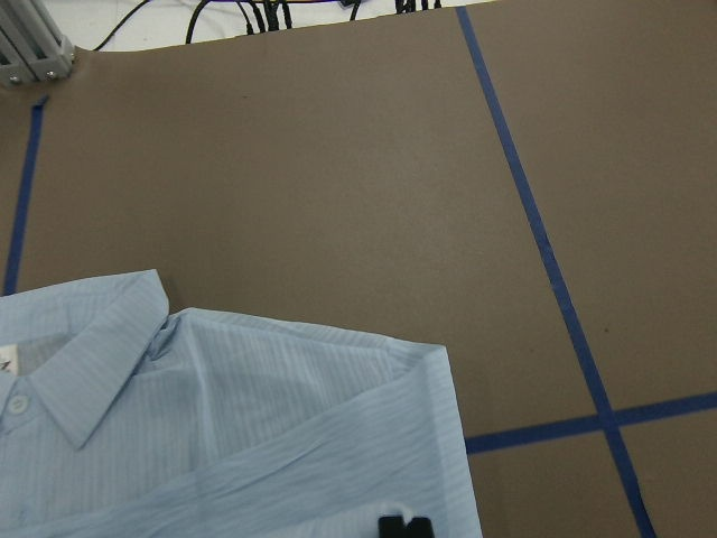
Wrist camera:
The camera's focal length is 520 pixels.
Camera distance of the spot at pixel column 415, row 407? 32.5 cm
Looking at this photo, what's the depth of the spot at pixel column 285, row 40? 49.6 cm
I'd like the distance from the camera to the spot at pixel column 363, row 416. 32.3 cm
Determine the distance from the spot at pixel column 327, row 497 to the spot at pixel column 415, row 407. 7.5 cm
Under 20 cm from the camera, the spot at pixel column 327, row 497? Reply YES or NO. NO
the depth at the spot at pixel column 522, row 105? 45.0 cm
